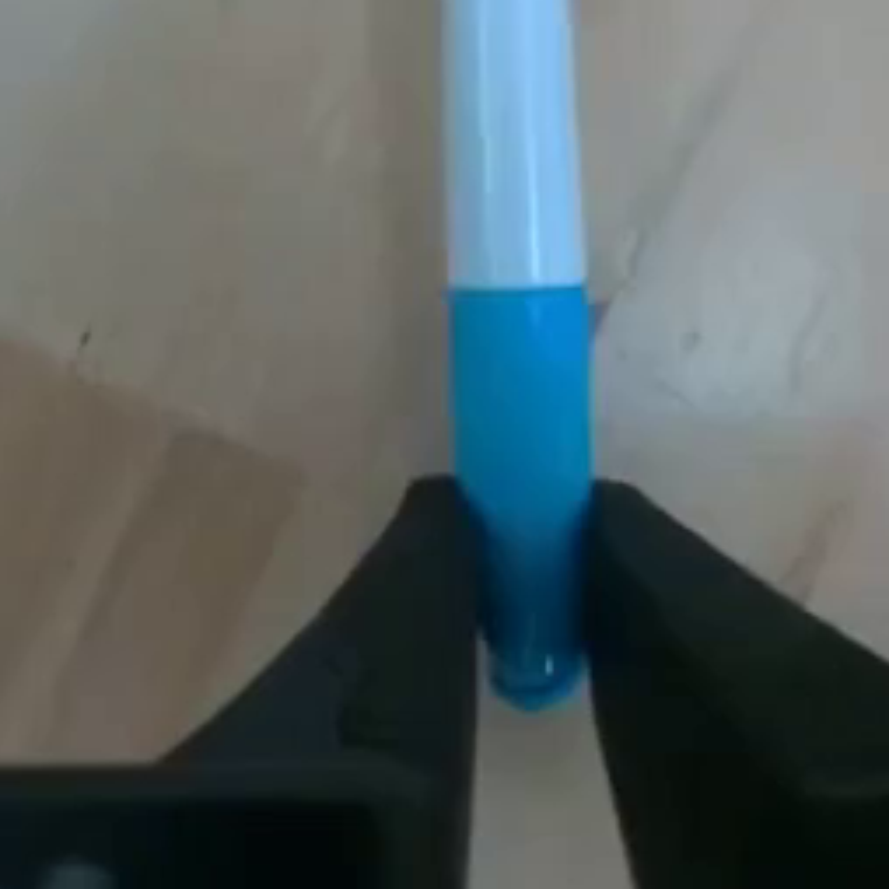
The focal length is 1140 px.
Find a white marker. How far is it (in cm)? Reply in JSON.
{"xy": [498, 106], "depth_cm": 9.8}
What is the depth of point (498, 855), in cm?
11.1
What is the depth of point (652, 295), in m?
0.111
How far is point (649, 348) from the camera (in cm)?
11.1
